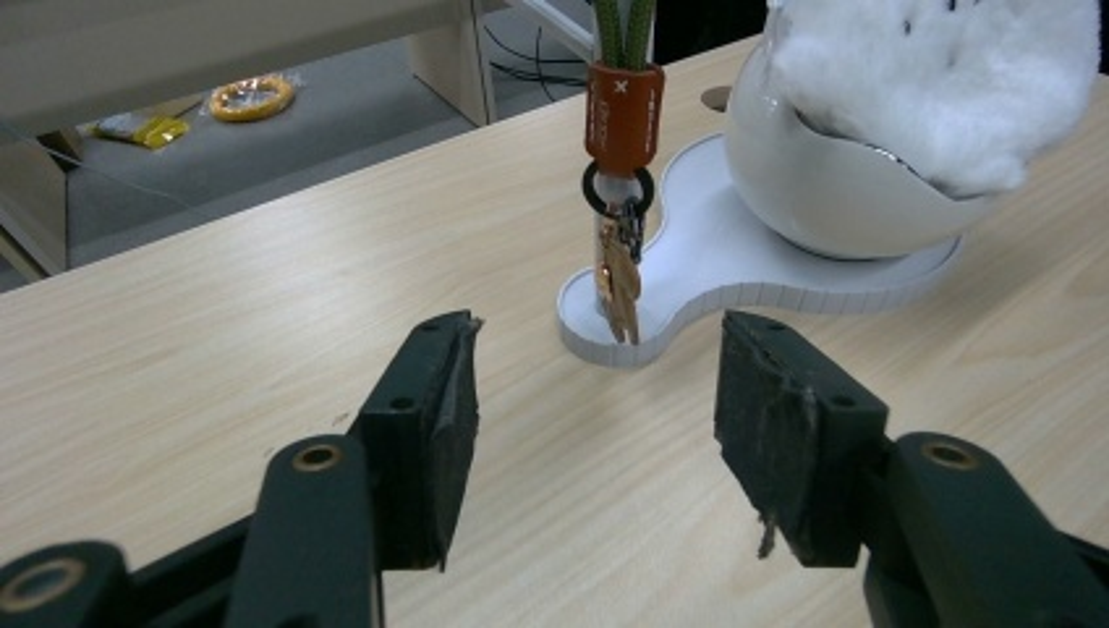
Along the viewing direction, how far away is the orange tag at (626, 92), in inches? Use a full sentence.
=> Measured from the camera, the orange tag at (626, 92) is 7.3 in away.
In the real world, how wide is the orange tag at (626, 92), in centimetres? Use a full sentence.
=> The physical width of the orange tag at (626, 92) comes out to 2.4 cm.
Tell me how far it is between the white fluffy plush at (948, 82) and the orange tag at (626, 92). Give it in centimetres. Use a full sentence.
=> The estimated distance from the orange tag at (626, 92) to the white fluffy plush at (948, 82) is 15.4 cm.
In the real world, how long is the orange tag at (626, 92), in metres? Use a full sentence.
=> Tip to tip, the orange tag at (626, 92) measures about 0.037 m.
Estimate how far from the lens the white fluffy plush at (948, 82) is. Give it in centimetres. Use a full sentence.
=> From the viewpoint of this photo, the white fluffy plush at (948, 82) is 23.8 cm away.
